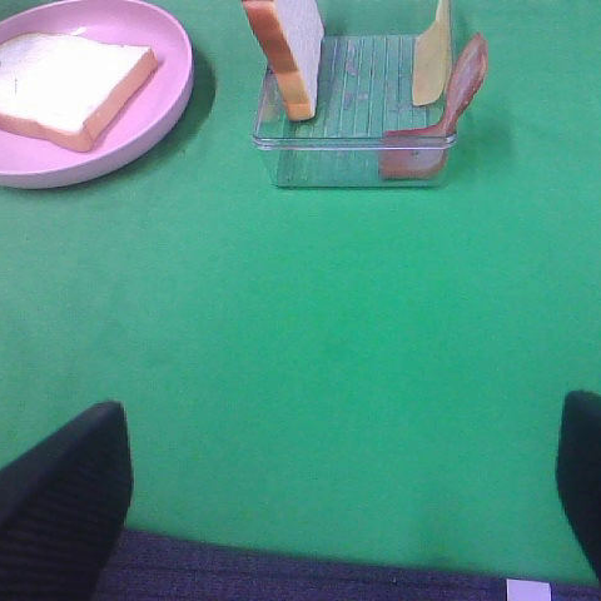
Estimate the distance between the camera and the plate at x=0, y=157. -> 46.7 cm
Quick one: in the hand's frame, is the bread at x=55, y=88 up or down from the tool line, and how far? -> up by 3.7 cm
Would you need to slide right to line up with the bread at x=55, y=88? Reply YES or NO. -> NO
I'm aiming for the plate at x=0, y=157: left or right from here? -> left
